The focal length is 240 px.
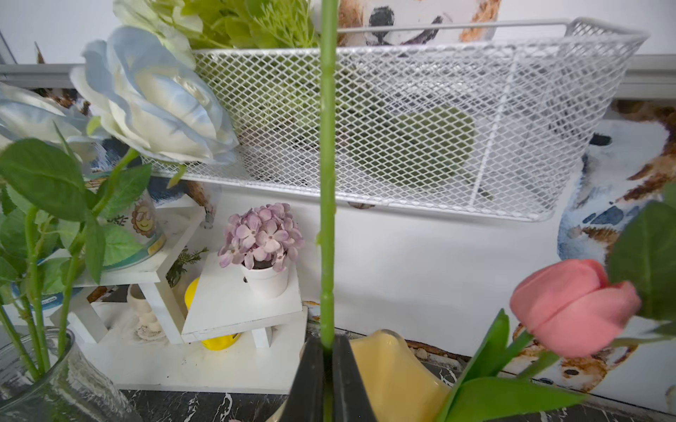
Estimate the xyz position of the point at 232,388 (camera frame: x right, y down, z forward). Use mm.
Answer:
(-155, 264, 384)

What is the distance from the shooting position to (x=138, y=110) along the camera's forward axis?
11.9cm

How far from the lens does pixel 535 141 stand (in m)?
0.155

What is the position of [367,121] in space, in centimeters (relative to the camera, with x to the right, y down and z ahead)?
(2.9, -6.5, 17.8)

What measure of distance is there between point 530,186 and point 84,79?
0.893 ft

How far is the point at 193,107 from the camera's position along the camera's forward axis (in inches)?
5.47

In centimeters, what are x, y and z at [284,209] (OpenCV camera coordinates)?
(-5.8, -0.6, 31.3)

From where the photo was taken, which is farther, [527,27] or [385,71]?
[527,27]

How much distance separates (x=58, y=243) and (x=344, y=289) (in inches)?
15.29

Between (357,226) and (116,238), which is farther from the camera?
(357,226)

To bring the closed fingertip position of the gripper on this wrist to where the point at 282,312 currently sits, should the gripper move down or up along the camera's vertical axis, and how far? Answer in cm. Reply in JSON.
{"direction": "down", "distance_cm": 7.4}

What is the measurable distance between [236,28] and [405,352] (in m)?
0.262

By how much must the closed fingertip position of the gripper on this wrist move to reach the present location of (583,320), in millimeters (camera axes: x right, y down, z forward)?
(113, -6, 10)

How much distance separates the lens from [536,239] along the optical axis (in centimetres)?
31.5

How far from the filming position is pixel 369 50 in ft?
0.478

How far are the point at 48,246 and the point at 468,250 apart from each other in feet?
1.623

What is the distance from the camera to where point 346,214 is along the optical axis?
0.382 meters

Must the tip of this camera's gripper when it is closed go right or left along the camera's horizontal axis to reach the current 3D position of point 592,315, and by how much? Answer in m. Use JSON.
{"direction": "right", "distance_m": 0.115}

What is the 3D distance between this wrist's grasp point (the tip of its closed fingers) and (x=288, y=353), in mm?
381

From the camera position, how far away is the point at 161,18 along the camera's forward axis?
0.470ft

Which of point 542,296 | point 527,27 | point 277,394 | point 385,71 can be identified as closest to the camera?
point 542,296

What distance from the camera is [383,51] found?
0.144 meters

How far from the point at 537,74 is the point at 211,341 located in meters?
0.515

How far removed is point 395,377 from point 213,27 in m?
0.286

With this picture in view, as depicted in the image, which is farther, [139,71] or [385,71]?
[385,71]

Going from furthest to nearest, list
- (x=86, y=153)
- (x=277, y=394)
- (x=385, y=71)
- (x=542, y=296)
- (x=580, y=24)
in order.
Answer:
(x=277, y=394)
(x=86, y=153)
(x=580, y=24)
(x=385, y=71)
(x=542, y=296)

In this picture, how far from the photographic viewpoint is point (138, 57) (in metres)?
0.126
